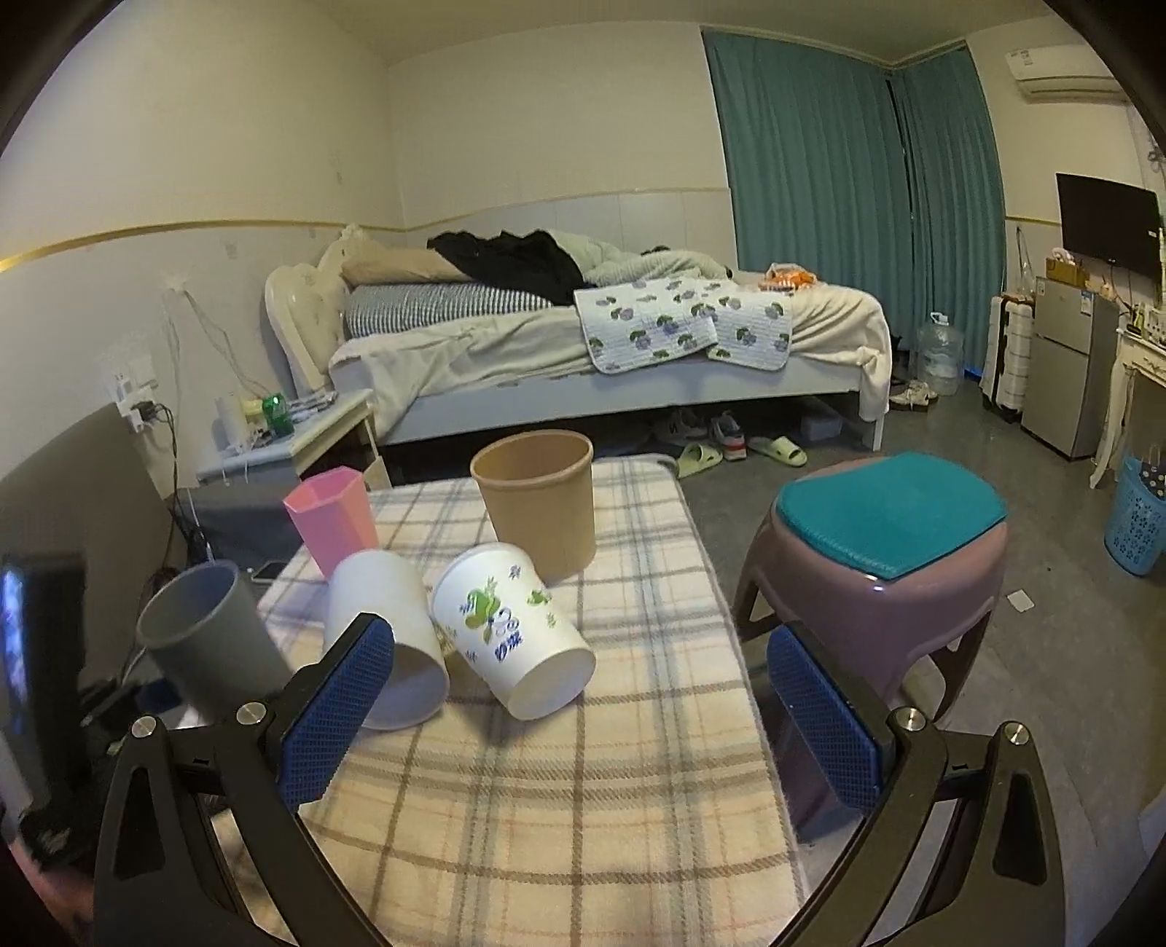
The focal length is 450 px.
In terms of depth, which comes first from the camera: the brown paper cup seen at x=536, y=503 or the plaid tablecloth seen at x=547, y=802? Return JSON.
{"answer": "plaid tablecloth"}
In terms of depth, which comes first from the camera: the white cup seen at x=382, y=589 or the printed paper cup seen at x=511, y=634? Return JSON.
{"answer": "printed paper cup"}
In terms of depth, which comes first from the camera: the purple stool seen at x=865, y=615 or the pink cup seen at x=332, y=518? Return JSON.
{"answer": "pink cup"}
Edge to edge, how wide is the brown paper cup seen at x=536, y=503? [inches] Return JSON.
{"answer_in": 3.0}
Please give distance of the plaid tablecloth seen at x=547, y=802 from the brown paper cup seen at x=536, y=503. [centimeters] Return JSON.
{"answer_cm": 18.2}
